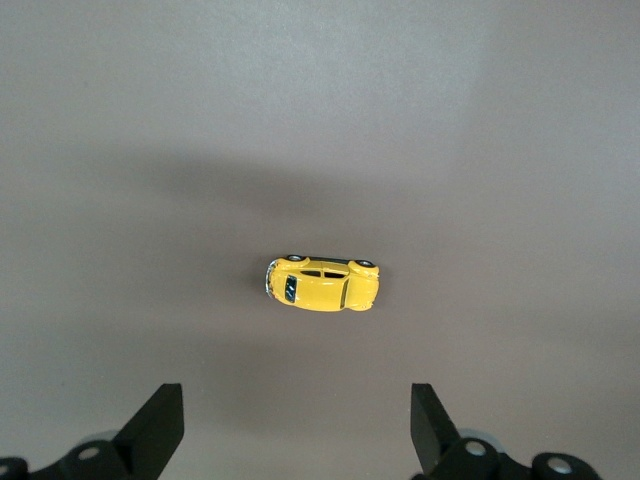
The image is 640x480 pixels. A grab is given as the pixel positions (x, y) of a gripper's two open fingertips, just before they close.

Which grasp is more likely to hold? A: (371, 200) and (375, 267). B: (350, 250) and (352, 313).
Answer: B

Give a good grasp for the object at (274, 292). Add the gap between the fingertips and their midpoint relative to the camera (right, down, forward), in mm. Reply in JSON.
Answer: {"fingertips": [[313, 312], [328, 246]], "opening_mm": 71, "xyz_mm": [-2, 35, 380]}

